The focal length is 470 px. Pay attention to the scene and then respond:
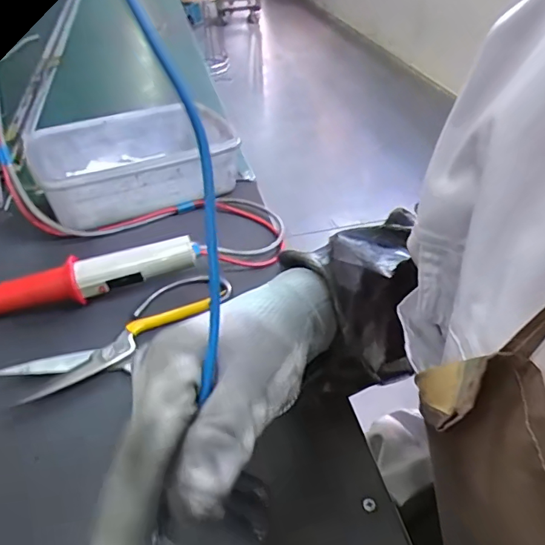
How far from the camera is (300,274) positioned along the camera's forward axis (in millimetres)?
274

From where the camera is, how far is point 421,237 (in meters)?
0.28

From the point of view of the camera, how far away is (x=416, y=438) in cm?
40.9

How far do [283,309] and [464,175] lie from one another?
11.6 centimetres

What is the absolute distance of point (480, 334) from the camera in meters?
0.20

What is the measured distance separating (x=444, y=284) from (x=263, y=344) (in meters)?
0.13

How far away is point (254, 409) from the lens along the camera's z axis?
0.20m

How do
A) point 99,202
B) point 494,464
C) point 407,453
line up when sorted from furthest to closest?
point 99,202, point 407,453, point 494,464

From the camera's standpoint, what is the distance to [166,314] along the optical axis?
1.359ft

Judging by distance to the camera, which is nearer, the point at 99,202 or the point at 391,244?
the point at 391,244

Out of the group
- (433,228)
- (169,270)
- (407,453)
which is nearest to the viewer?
(433,228)

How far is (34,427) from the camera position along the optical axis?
337mm

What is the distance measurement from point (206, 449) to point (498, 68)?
0.23m

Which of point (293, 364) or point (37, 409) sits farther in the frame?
point (37, 409)

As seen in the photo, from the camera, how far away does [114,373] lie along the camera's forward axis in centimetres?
37.2

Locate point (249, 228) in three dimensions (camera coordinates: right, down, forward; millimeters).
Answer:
(-26, -49, 523)

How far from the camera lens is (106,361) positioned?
375 mm

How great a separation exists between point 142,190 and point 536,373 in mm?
436

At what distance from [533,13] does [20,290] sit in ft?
1.36

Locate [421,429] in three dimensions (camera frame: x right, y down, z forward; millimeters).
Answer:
(132, 139, 419)

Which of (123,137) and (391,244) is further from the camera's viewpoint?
(123,137)

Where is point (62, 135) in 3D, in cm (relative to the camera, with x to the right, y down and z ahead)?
(-25.4, -16.5, 57.1)

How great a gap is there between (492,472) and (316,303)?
0.12 meters
